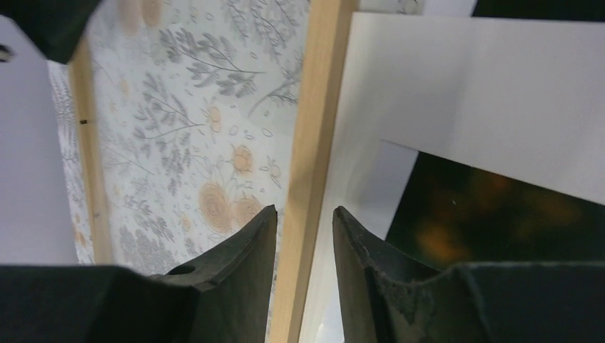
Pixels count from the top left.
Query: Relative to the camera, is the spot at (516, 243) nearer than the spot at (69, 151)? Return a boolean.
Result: True
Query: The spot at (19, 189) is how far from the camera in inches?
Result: 19.1
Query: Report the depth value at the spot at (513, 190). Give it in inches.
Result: 4.3
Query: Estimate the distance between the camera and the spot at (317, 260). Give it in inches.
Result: 7.0
